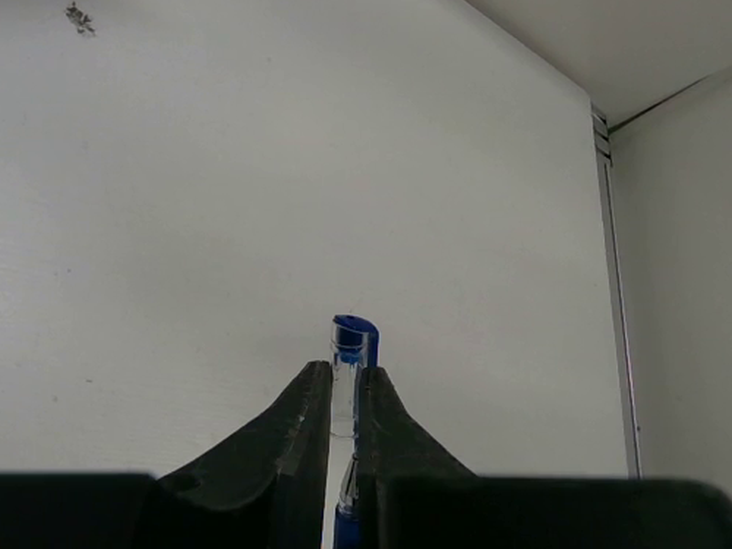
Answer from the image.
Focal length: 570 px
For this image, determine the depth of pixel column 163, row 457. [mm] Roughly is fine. Approximately 331 mm.
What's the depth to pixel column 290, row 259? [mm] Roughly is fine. Somewhere near 426 mm.
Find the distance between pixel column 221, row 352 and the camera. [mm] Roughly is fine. 372 mm, roughly.
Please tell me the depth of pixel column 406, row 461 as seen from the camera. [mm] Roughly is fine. Its depth is about 82 mm.
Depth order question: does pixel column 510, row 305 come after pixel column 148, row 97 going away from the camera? Yes.
